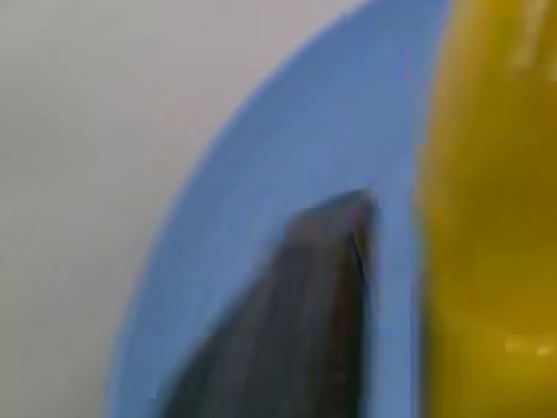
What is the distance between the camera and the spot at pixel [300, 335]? 68 mm
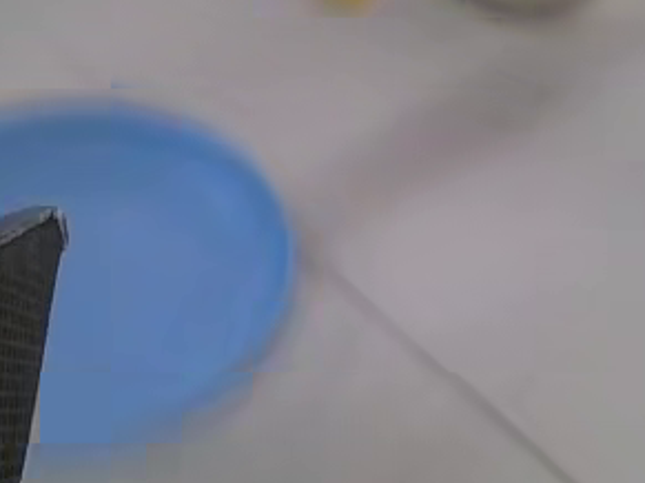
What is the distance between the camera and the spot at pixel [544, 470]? 340 mm
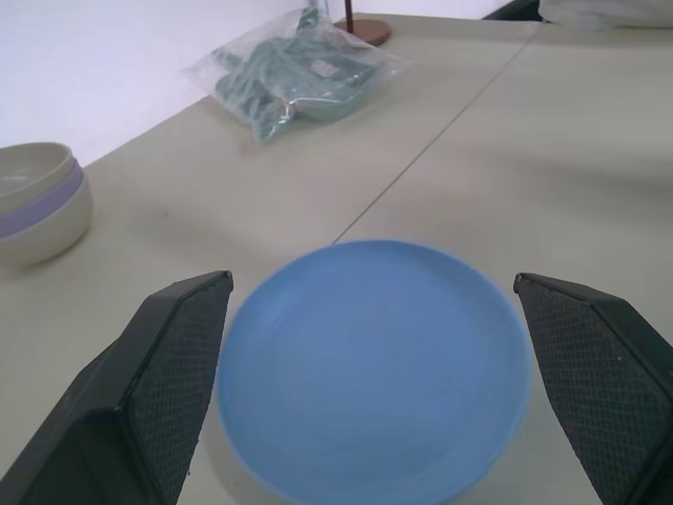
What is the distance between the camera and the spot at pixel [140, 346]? 65 mm
